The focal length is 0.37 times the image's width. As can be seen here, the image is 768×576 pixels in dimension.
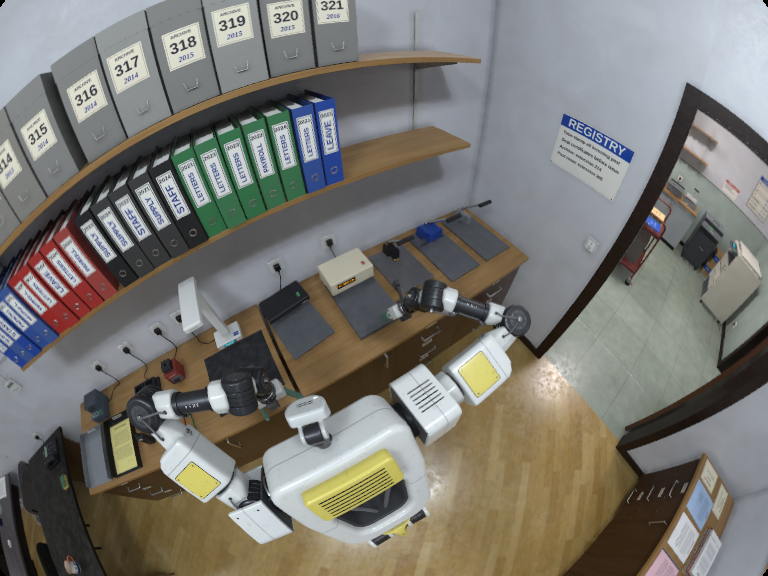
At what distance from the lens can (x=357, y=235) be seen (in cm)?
167.3

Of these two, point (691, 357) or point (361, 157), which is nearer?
point (361, 157)

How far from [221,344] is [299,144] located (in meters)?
1.104

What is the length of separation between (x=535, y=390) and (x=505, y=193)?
1.505 m

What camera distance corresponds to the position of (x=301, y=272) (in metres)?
1.612

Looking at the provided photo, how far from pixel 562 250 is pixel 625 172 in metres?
0.661

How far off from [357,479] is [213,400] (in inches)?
14.63

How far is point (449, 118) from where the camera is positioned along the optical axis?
1.416 m

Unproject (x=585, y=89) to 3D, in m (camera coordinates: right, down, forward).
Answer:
(0.962, -0.947, 0.893)

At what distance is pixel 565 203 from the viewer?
4.441ft

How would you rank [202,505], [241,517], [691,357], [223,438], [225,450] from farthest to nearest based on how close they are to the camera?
[691,357] > [202,505] > [225,450] > [223,438] > [241,517]

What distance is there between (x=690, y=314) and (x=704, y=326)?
1.110 ft

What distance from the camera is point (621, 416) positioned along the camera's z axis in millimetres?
1685

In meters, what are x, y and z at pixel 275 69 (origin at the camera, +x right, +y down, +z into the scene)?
(-0.307, -0.618, 0.605)

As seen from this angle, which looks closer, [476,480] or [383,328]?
[383,328]

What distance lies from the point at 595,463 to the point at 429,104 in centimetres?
272.1

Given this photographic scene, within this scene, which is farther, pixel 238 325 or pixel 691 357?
pixel 691 357

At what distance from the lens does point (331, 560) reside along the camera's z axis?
4.056 feet

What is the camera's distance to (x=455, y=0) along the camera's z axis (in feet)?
2.829

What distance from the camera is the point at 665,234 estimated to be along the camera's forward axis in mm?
2943

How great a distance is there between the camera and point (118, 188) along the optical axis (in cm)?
52.8

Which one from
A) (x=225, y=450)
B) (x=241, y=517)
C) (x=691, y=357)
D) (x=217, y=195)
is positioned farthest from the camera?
(x=691, y=357)

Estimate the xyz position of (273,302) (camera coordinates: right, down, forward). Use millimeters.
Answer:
(-572, 75, 1409)
